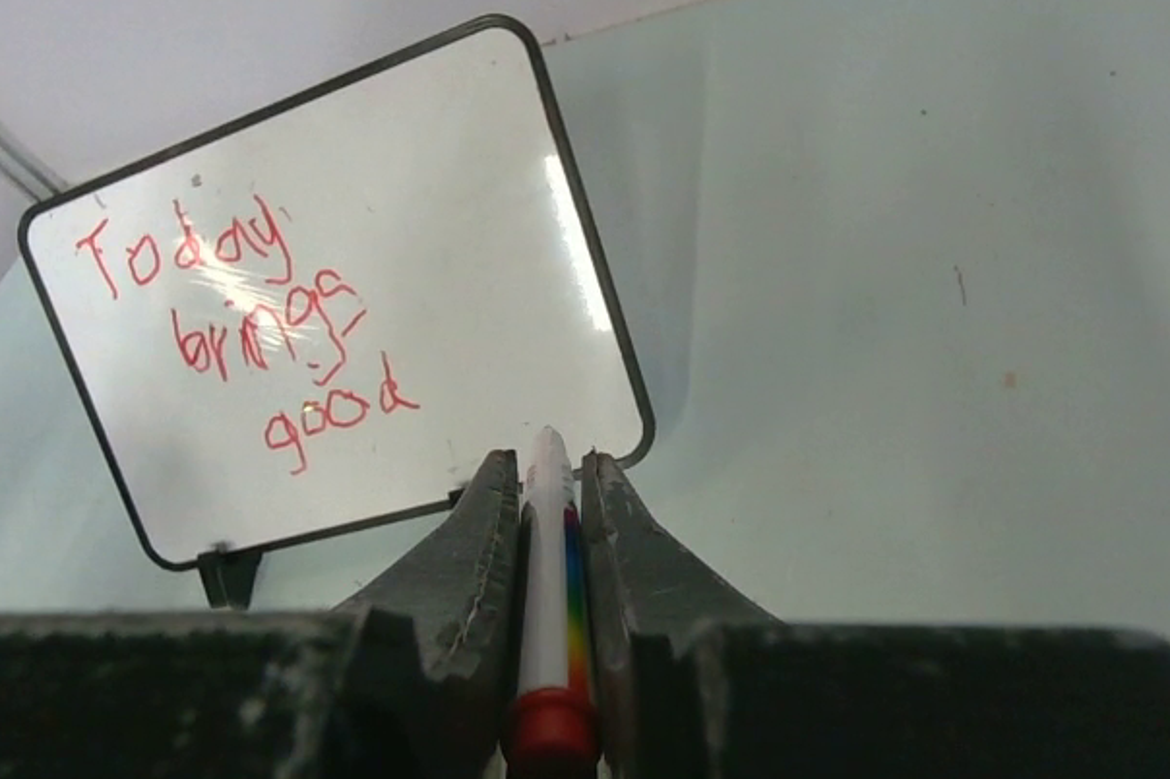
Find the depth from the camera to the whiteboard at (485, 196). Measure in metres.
0.373 m
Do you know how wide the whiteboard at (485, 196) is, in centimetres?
20.7 cm
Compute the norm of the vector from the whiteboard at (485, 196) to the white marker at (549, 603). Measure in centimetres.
30.0 cm
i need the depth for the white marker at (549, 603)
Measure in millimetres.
94 mm
